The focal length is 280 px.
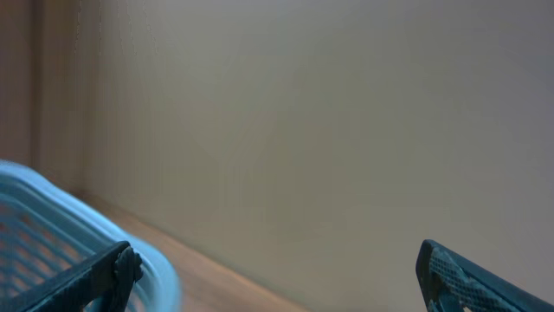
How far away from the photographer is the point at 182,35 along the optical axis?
55.0cm

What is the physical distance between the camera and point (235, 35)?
52.0cm

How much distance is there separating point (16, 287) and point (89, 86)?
45.6cm

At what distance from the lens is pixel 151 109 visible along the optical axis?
2.024 feet

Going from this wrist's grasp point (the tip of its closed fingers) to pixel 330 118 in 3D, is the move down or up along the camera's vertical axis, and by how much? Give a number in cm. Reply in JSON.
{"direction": "up", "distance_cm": 10.3}

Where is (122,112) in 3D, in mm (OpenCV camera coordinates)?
(-356, -102, 642)

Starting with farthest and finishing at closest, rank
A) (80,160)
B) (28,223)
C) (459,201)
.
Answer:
(80,160)
(459,201)
(28,223)

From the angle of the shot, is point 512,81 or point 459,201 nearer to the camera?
point 512,81

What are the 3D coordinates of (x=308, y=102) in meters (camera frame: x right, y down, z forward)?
(0.057, -0.098, 0.513)

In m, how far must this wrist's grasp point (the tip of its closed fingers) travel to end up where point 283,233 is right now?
0.525

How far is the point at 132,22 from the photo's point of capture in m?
0.573

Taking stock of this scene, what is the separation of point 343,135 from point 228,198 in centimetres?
28.5

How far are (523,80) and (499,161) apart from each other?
0.416ft

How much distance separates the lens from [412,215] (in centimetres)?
51.4

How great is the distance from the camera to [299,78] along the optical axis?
0.506 metres

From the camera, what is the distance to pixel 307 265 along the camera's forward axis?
607 millimetres

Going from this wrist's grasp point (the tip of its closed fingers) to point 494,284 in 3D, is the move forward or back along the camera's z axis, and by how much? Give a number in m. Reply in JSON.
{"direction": "back", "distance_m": 0.031}

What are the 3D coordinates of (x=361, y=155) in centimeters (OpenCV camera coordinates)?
(15.3, -0.2, 51.2)

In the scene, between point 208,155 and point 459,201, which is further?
point 208,155

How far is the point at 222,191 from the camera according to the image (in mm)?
621

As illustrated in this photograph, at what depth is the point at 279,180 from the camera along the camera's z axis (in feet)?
1.883

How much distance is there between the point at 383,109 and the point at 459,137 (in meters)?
0.127

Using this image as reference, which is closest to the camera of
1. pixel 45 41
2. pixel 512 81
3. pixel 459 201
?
pixel 512 81

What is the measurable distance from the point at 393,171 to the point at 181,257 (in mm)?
499

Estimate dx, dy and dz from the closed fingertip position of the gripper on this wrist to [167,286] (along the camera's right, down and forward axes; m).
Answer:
(-0.097, 0.081, 0.152)

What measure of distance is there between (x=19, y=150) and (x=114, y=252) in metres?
0.669
